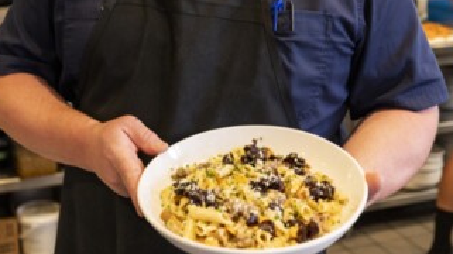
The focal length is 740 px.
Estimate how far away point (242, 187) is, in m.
1.11
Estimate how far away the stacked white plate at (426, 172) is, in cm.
378.5
